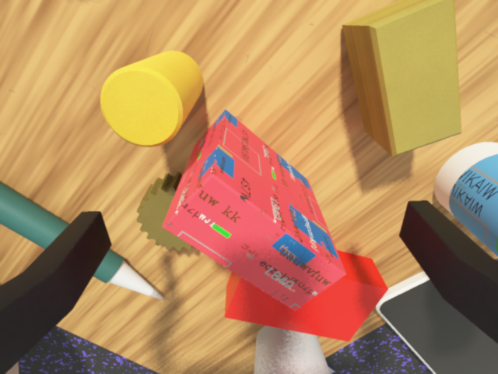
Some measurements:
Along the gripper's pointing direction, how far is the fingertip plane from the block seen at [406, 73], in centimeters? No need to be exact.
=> about 3 centimeters
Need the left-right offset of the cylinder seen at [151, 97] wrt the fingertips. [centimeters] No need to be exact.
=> left: 3 centimeters
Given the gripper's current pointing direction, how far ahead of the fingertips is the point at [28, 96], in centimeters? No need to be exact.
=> about 6 centimeters
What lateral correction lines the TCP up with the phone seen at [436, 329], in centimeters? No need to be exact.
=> right: 14 centimeters
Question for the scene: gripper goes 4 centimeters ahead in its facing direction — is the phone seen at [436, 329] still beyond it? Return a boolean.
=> true
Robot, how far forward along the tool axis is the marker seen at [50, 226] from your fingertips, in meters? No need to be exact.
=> about 0.05 meters
